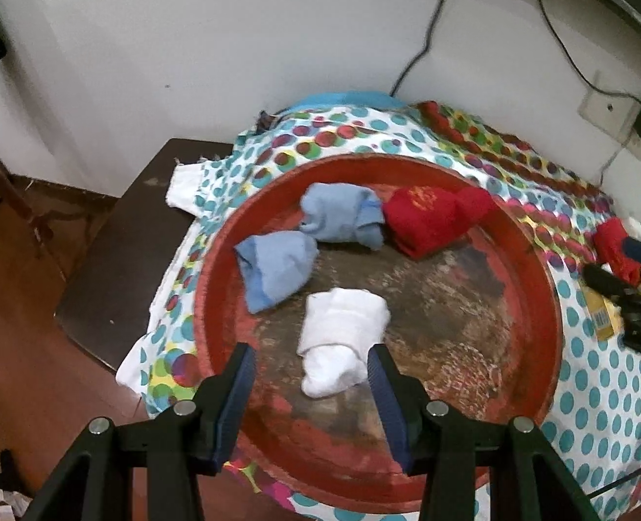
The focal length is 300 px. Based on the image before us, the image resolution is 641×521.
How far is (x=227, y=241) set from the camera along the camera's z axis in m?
0.25

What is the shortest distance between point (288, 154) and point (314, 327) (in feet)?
0.71

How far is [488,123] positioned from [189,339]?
0.50m

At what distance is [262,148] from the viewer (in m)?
0.39

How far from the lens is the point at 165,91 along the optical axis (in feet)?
1.68

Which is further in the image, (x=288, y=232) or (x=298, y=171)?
(x=298, y=171)

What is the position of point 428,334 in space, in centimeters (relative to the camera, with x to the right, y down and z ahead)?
(9.6, 6.4, 24.8)

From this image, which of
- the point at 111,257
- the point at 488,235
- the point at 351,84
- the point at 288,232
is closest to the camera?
the point at 288,232

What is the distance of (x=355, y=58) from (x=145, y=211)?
1.517ft

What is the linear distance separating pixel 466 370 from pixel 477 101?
14.83 inches

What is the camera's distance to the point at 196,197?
48.5 cm

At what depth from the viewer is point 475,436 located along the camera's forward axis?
6.6cm

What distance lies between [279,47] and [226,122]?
0.22 metres

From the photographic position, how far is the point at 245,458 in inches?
7.55

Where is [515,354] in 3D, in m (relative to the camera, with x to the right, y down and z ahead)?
(0.188, 0.089, 0.235)

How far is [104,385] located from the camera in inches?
30.05

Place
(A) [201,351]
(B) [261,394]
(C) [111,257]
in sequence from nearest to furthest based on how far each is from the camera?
1. (A) [201,351]
2. (B) [261,394]
3. (C) [111,257]

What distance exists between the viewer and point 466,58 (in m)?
0.31

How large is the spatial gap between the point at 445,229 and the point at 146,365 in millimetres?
407

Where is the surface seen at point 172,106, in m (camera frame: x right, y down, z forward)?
(-0.326, -0.347, 0.547)

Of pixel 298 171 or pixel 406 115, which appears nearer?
pixel 298 171

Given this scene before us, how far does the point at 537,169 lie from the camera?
14.65 inches
